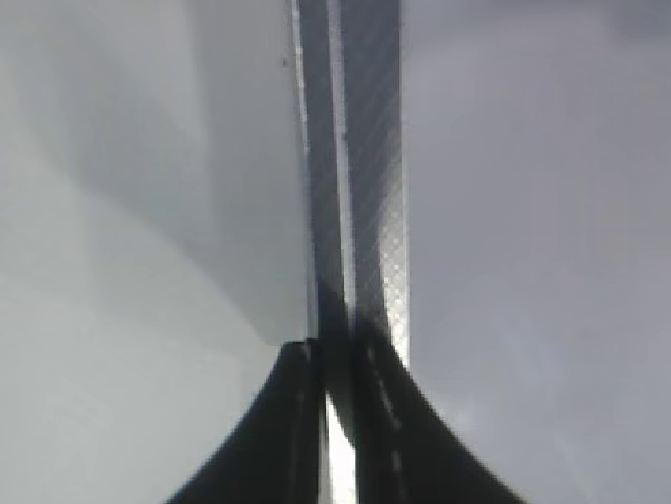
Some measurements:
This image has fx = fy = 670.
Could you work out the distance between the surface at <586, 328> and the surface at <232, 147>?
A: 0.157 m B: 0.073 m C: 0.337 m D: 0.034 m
B
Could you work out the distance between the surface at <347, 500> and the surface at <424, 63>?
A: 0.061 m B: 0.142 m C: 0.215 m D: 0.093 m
D
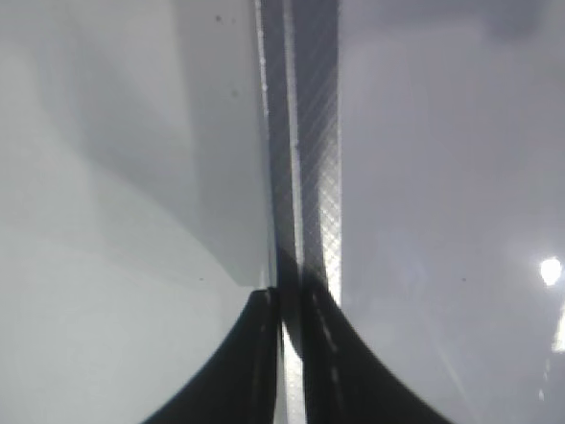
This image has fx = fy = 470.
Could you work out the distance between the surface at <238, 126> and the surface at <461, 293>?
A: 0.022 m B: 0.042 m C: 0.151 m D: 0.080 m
D
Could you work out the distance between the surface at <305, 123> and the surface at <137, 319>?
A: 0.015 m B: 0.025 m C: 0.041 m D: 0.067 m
D
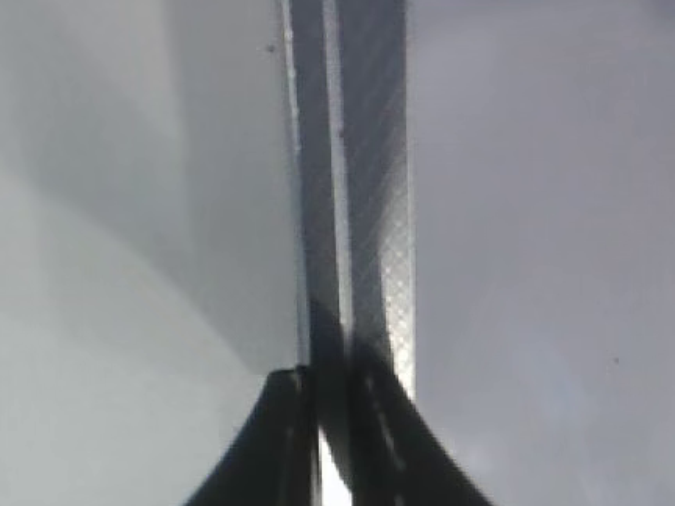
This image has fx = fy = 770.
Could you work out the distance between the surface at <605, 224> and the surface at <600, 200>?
0.004 m
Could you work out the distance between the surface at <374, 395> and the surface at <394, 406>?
0.004 m
